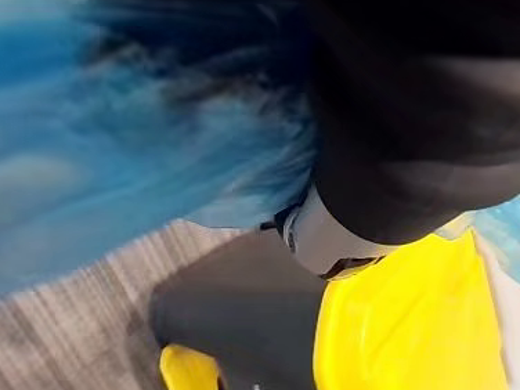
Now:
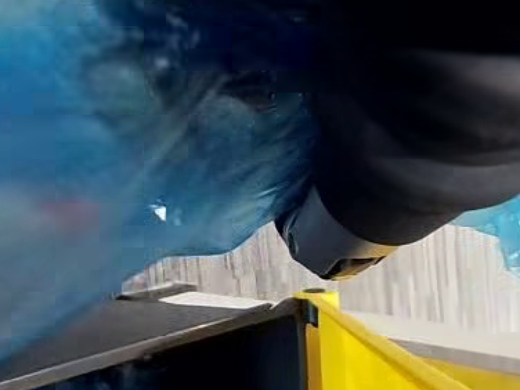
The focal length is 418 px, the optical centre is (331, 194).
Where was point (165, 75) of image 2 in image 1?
moved
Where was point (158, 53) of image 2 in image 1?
moved
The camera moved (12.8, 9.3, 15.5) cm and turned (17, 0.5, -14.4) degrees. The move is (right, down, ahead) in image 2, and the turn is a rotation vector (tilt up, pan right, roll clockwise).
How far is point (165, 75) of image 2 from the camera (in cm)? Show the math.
Match in image 1: it moved, so can't triangulate
Depth by eye ~ 9.2 cm
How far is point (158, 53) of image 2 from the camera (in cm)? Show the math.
Match in image 1: it moved, so can't triangulate
Depth by eye ~ 8.9 cm
